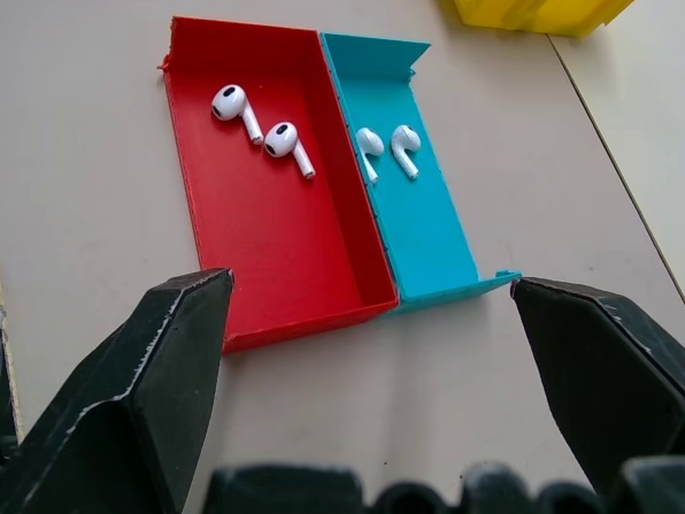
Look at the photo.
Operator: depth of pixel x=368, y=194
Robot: around 20.9 cm
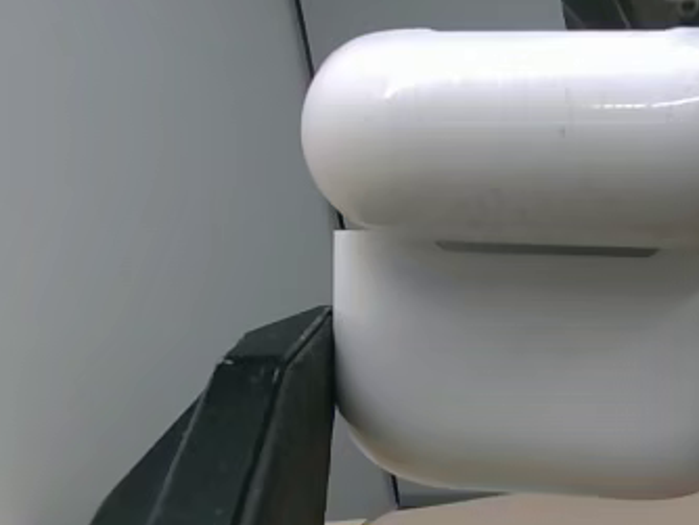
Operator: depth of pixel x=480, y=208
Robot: around 8.0 cm
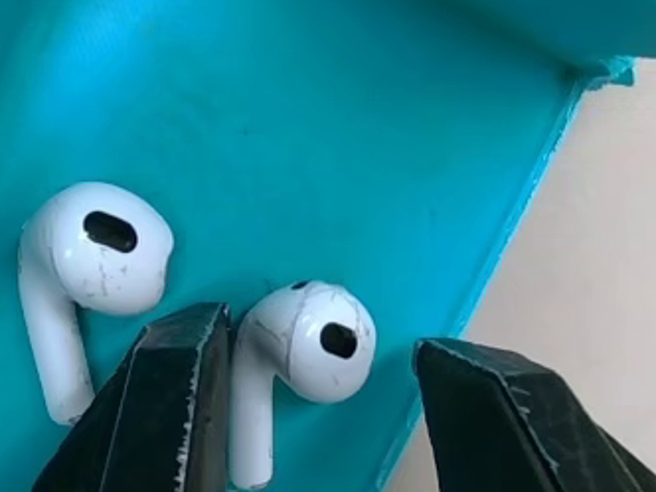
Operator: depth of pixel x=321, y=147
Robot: around 10.2 cm
